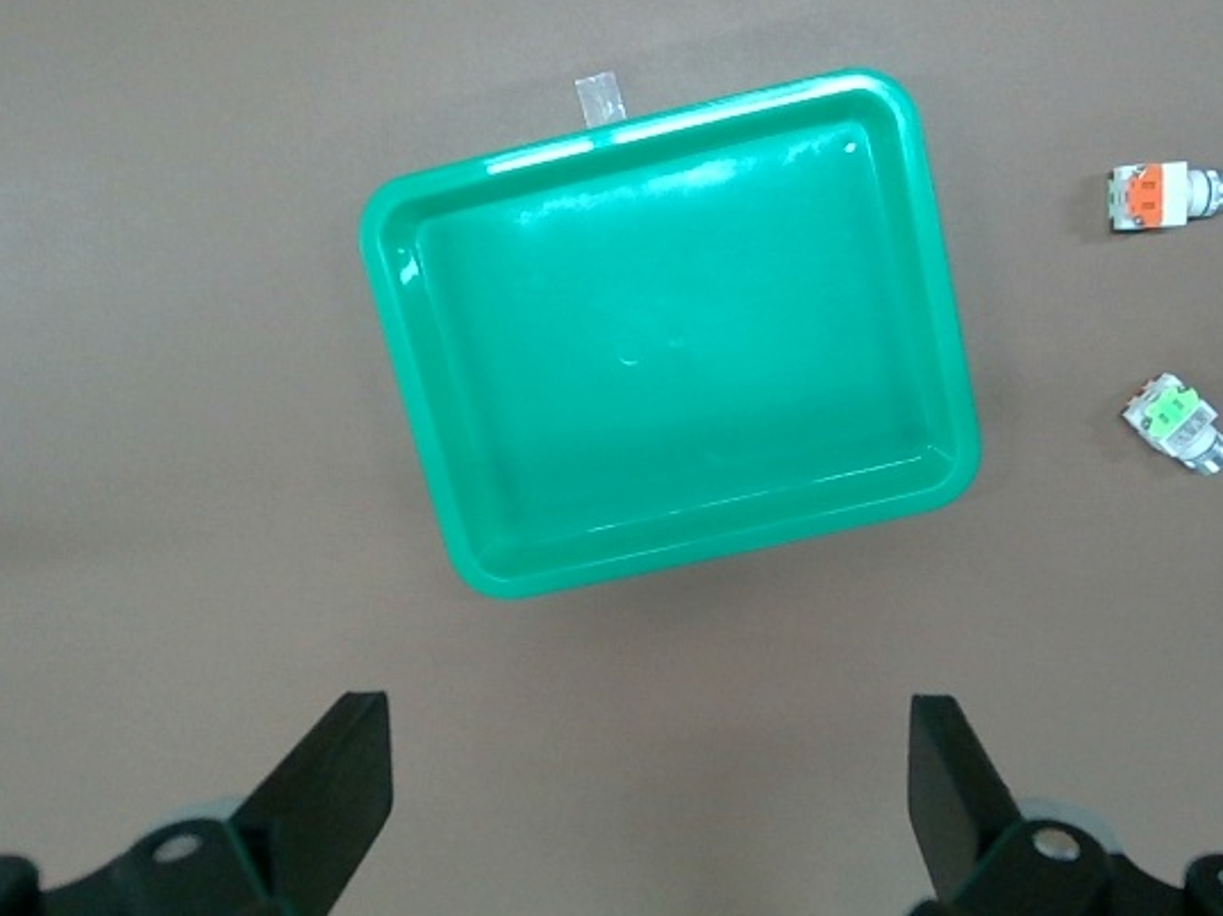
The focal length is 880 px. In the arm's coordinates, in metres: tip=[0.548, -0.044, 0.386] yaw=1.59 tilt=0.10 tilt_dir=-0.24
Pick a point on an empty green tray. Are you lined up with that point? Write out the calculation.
Empty green tray: pixel (658, 326)
Where the gripper would land: (708, 367)
Error right in the picture: about -0.031 m
Error up in the picture: about 0.026 m
Picture right, in the arm's axes = (cos(yaw), sin(yaw)) = (cos(1.59), sin(1.59)) = (-0.019, 1.000)
Picture up, in the arm's axes = (-sin(yaw), cos(yaw)) = (-1.000, -0.019)
Move = error right * picture right + error up * picture up = -0.031 * (-0.019, 1.000) + 0.026 * (-1.000, -0.019) = (-0.025, -0.031) m
Goal = tip + move = (0.548, -0.044) + (-0.025, -0.031) = (0.523, -0.075) m
Distance to move = sqrt((-0.025)^2 + (-0.031)^2) = 0.040 m
Lined up (within 0.02 m)? 0.040 >= 0.02, so no
